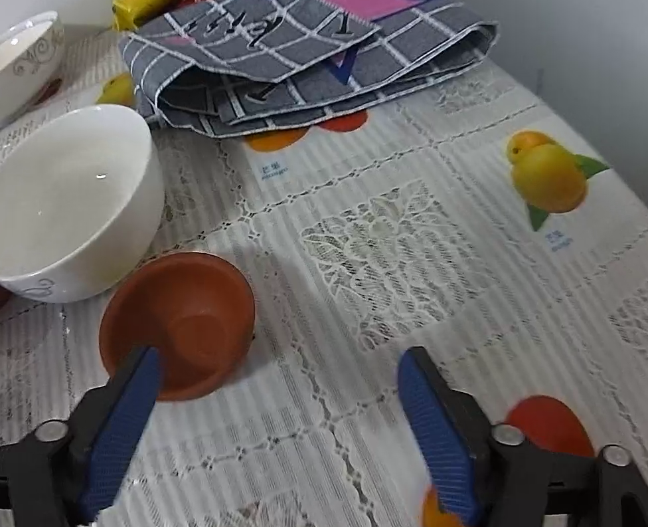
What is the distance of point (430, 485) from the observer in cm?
14.8

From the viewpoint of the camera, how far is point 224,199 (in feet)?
0.777

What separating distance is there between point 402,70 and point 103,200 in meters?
0.211

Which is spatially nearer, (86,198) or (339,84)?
(86,198)

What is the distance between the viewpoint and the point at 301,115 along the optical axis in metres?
0.253

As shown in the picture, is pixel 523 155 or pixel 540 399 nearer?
pixel 540 399

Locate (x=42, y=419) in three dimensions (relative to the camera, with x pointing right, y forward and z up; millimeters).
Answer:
(-148, 170, -86)

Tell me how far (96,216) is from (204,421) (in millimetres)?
144

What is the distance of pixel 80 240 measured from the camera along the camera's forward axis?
22.1 cm

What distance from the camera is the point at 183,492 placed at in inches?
5.99

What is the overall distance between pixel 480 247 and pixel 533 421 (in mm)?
92

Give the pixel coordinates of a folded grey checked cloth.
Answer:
[309,52]

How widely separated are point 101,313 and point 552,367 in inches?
9.24

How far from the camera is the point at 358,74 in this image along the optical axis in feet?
0.853

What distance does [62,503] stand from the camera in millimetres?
51

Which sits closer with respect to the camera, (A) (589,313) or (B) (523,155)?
(A) (589,313)

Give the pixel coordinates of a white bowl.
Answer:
(70, 205)

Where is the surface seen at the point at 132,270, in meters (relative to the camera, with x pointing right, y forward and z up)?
(-0.107, 0.213, -0.004)

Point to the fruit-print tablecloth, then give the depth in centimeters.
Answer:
[437,225], 21.4 centimeters

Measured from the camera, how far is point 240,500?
15.0 cm
